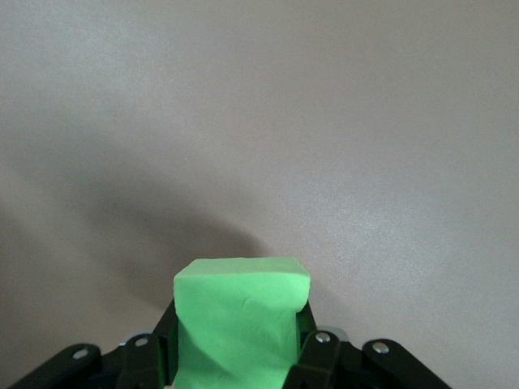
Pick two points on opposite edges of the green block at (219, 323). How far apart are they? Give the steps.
Actual size ≈ 5.0 cm
Opposite edges: (179, 323), (295, 323)
Apparent size = 295 − 179 = 116 px
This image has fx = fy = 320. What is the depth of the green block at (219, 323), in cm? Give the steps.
Distance = focal length × actual size / apparent size = 320 × 5.0 / 116 = 13.8 cm
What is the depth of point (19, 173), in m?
0.236
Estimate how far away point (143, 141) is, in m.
0.239
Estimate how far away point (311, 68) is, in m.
0.242
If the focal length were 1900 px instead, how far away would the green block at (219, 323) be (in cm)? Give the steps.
Distance = focal length × actual size / apparent size = 1900 × 5.0 / 116 = 81.9 cm
